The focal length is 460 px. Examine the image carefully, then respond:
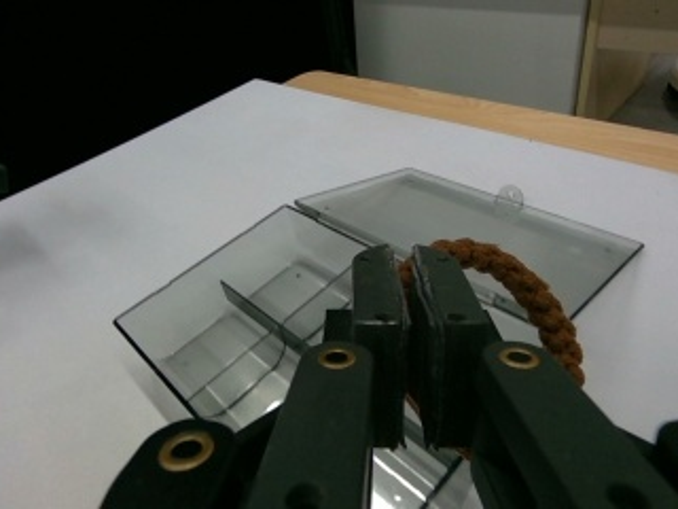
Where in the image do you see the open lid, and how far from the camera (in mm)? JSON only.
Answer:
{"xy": [475, 227], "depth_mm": 311}

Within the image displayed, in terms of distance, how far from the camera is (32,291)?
14.05 inches

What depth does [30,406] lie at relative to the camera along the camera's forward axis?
26.9cm

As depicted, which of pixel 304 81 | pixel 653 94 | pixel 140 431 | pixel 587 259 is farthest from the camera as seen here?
pixel 653 94

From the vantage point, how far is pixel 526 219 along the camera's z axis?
307mm

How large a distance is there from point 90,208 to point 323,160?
22.4cm

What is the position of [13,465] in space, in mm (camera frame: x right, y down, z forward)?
(-165, 107, 241)

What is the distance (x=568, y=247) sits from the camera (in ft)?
0.91

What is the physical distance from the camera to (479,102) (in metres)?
0.50

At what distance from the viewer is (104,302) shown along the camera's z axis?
1.080 ft

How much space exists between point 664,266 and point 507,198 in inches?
4.15

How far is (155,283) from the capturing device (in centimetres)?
33.5

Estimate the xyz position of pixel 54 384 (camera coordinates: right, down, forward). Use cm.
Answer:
(-16.8, 7.7, 27.9)

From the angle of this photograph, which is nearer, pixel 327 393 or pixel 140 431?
pixel 327 393

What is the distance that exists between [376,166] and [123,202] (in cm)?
23.8

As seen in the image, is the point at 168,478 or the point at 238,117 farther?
the point at 238,117

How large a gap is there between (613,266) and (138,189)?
407 mm

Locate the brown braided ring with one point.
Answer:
[532,295]

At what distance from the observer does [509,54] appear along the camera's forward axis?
54.00 inches
